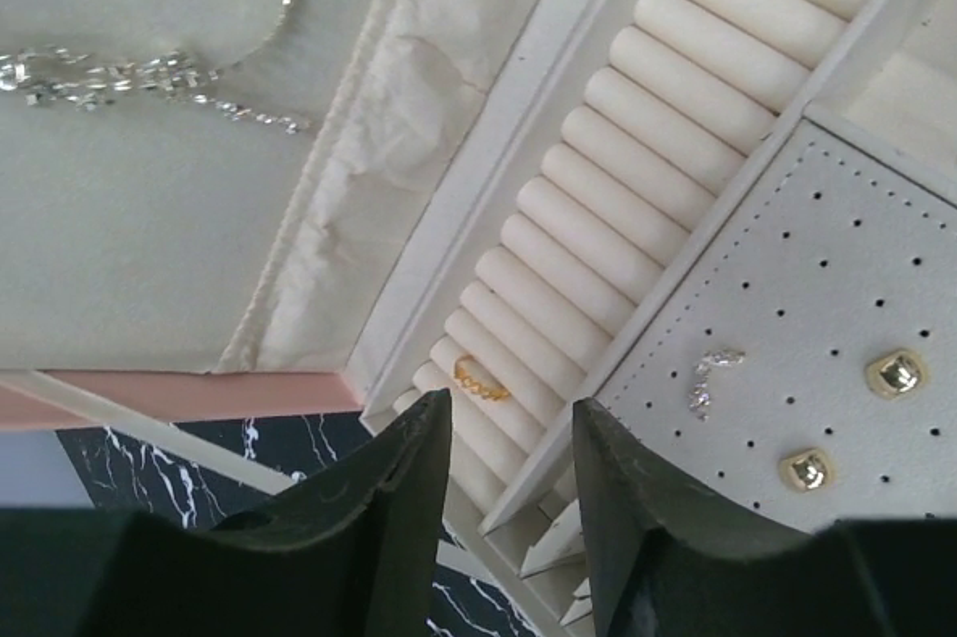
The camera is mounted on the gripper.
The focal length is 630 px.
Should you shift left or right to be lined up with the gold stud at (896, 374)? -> Right
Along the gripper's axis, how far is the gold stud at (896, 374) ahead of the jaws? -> About 0.6 centimetres
